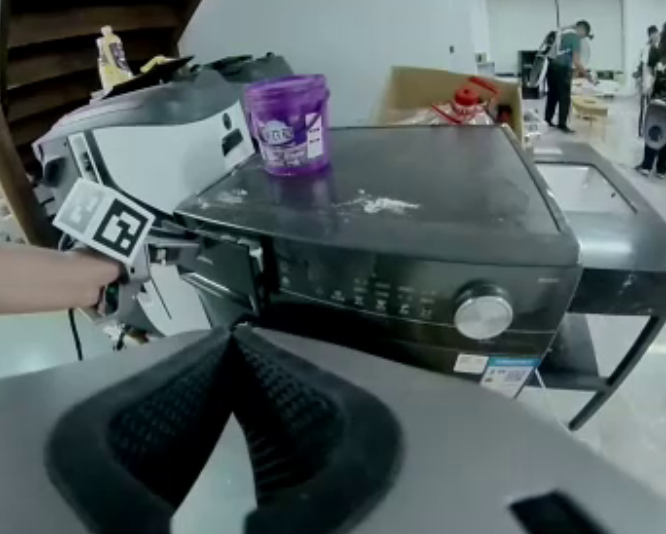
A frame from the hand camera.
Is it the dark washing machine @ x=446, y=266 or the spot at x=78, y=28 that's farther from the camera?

the spot at x=78, y=28

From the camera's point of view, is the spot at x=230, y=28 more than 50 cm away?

yes

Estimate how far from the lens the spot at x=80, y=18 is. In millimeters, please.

753 mm

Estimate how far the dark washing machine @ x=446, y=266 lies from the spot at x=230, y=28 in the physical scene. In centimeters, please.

191.2 cm

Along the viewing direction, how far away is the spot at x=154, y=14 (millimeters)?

1154 mm

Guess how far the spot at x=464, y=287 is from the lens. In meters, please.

0.353 m

